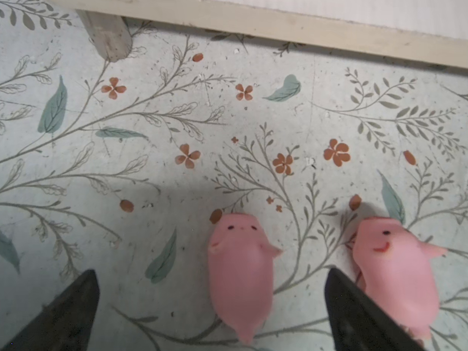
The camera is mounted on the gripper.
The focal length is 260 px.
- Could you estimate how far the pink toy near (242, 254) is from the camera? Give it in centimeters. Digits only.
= 11
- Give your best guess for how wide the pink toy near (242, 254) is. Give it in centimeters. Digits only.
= 3
